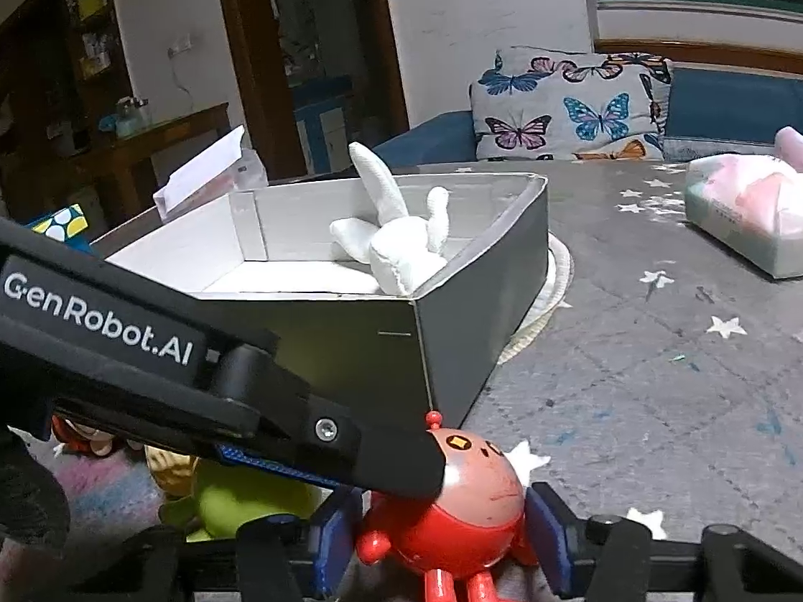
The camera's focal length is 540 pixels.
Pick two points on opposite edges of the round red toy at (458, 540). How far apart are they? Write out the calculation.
True size ≈ 4.2 cm
Opposite edges: (423, 590), (512, 464)
Size in the image = √((512 - 423)² + (590 - 464)²) = 154 px
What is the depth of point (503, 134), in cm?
160.6
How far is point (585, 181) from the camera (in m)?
0.528
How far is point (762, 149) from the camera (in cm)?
148.6
